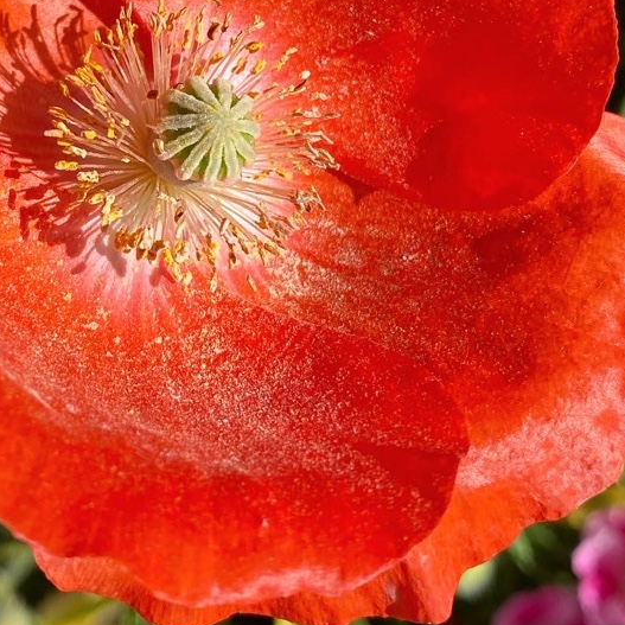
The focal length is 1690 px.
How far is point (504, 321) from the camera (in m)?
0.13
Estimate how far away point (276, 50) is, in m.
0.14
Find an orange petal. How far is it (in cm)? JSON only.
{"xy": [125, 386], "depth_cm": 12.7}
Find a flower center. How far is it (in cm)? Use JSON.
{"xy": [189, 141], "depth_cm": 13.2}
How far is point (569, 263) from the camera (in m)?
0.13
